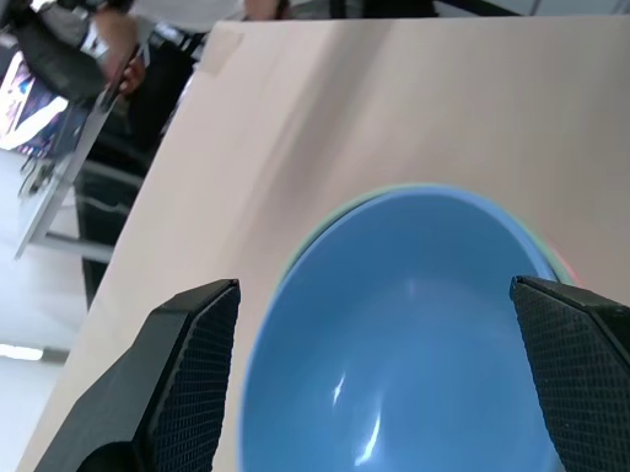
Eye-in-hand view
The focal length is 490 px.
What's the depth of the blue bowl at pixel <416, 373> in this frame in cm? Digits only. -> 22.0
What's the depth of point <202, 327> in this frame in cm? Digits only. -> 7.8
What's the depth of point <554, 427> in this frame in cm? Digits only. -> 8.5
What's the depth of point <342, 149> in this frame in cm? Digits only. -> 36.5
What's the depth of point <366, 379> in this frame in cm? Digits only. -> 22.7
